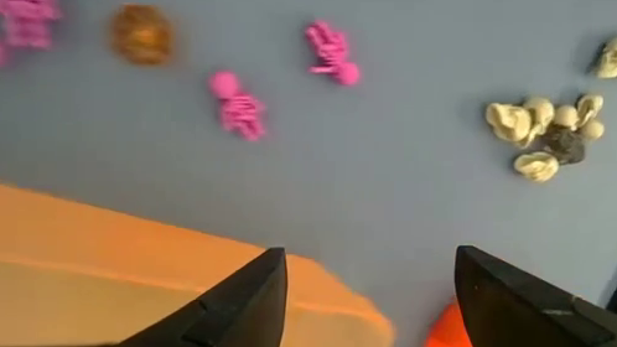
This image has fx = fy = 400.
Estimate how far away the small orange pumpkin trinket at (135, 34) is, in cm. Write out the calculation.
Actual span ~ 2.2 cm
Endpoints: (112, 34), (171, 34)
Apparent span = 171 - 112 = 59 px
Depth = focal length * actual span / apparent span = 400 * 2.2 / 59 = 14.9 cm
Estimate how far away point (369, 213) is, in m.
0.251
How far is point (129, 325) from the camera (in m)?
0.205
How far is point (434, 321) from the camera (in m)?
0.319
